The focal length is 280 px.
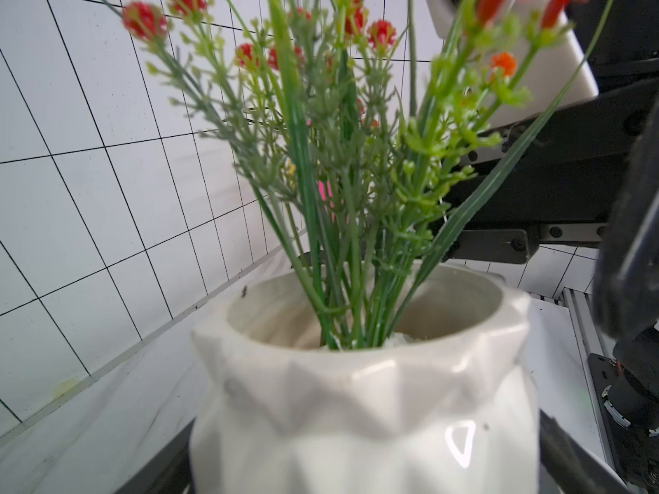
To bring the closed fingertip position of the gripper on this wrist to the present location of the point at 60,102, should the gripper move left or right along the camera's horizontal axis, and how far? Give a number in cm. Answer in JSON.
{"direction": "left", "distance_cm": 34.2}

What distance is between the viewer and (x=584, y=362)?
431 mm

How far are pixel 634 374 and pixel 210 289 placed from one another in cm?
74.4

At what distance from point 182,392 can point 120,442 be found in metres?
0.075

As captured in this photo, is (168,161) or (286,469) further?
(168,161)

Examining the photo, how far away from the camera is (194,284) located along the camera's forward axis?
62.2 cm

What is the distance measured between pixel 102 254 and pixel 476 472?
1.847 feet

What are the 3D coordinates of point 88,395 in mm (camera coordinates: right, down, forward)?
(-333, 196, 443)

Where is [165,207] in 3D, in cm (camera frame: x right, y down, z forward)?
(-28.3, -6.5, 53.6)

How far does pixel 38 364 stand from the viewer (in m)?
0.445

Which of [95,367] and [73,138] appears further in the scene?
[95,367]

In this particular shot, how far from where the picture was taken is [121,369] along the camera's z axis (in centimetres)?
47.6

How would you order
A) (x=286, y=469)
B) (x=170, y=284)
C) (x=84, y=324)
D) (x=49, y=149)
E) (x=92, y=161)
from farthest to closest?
(x=170, y=284), (x=84, y=324), (x=92, y=161), (x=49, y=149), (x=286, y=469)

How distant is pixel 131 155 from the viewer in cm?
47.3

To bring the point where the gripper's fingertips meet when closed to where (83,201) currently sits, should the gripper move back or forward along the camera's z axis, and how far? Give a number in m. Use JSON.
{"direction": "forward", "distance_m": 0.346}

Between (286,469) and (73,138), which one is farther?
(73,138)

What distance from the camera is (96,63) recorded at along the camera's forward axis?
0.413 m

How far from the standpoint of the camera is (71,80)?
0.399 metres

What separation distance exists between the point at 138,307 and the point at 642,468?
0.784m

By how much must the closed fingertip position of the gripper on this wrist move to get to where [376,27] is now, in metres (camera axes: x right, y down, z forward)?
(0.001, -0.112, -0.012)

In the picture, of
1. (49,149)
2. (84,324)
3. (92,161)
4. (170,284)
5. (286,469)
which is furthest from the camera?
(170,284)

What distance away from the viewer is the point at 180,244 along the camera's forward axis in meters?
0.576

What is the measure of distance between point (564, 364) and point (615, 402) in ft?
0.282

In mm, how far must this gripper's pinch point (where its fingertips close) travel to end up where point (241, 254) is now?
657

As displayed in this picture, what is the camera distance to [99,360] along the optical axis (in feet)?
1.645

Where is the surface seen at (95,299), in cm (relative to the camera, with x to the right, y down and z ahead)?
(-35.3, 7.5, 48.2)

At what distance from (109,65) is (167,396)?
1.432ft
